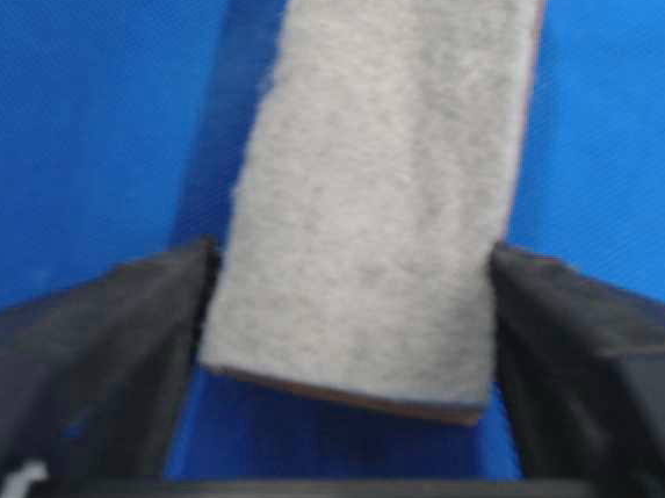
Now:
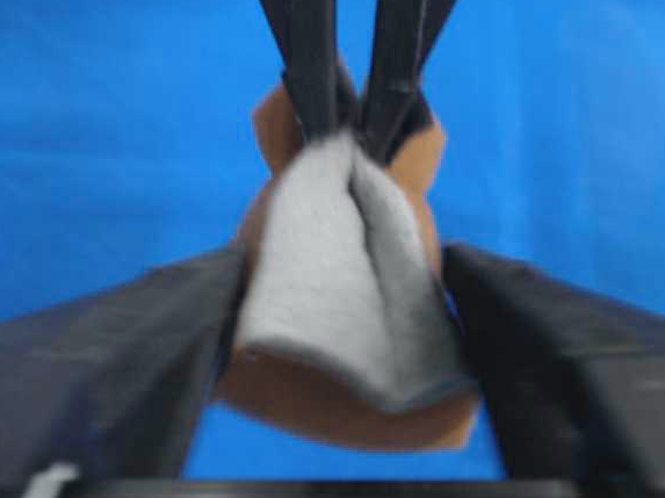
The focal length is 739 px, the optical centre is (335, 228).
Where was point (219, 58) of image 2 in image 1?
out of view
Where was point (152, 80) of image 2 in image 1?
out of view
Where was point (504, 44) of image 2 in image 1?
out of view
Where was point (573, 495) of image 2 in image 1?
on the gripper
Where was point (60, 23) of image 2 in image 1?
out of view
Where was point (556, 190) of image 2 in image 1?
out of view
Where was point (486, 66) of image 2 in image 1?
out of view
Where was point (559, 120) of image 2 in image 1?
out of view
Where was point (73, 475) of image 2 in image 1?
on the gripper
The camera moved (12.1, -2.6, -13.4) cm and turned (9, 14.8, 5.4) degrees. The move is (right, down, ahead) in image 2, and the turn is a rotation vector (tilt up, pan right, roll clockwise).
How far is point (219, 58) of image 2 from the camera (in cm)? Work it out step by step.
Match in image 1: out of view, so can't triangulate
Estimated depth ≈ 33.7 cm
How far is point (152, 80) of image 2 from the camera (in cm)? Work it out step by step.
Match in image 1: out of view, so can't triangulate
Estimated depth ≈ 33.2 cm
